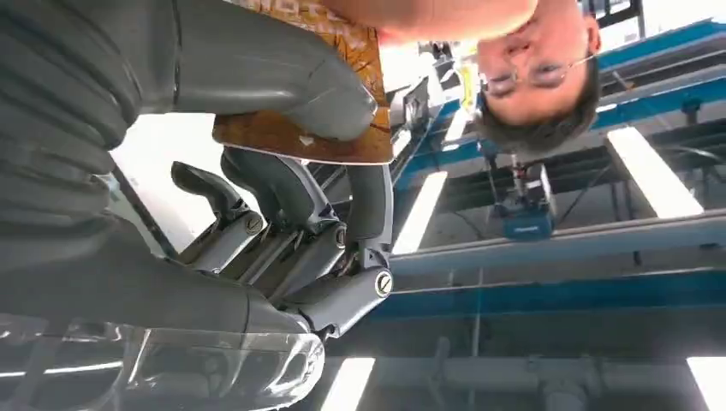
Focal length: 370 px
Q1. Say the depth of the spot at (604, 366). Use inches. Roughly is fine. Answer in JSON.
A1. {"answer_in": 71}

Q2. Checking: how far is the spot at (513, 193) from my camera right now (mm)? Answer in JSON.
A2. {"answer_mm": 2146}

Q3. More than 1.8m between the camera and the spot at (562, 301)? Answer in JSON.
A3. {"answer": true}

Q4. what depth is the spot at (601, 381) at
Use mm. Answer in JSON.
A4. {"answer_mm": 1777}

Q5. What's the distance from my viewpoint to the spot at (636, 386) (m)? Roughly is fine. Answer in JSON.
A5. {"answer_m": 1.71}

